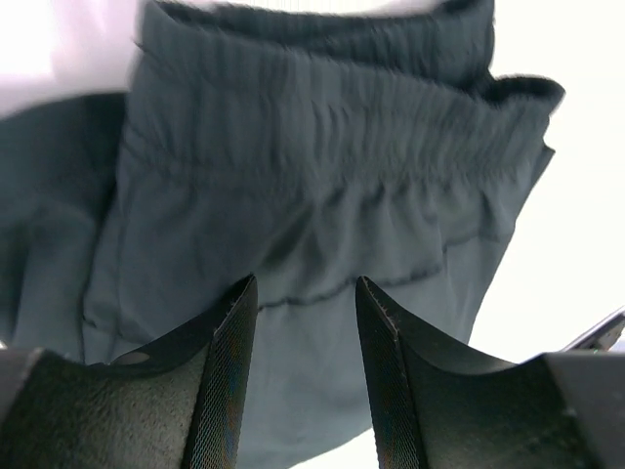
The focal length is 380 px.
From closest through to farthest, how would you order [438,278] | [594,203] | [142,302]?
[142,302] < [438,278] < [594,203]

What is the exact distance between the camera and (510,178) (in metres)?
0.205

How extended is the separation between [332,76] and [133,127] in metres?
0.066

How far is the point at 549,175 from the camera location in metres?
0.277

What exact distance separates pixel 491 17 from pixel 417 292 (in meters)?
0.131

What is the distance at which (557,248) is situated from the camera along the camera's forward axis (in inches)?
13.70

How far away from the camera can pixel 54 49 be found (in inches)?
4.26

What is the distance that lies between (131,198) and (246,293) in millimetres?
47

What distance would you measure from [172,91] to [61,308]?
8.0cm

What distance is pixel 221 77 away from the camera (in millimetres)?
113

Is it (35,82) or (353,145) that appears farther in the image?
(353,145)

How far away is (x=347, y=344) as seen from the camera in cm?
19.0

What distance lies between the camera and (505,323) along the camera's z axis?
1.220 feet

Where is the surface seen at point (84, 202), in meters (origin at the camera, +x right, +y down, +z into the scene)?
(-0.072, -0.011, 0.119)

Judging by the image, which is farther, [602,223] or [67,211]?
[602,223]

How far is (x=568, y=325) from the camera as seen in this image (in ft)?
1.593

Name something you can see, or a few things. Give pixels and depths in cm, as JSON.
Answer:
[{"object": "gathered waistband", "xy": [331, 147], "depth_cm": 14.2}]

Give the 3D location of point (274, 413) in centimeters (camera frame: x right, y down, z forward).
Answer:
(-1.9, 8.9, 19.2)
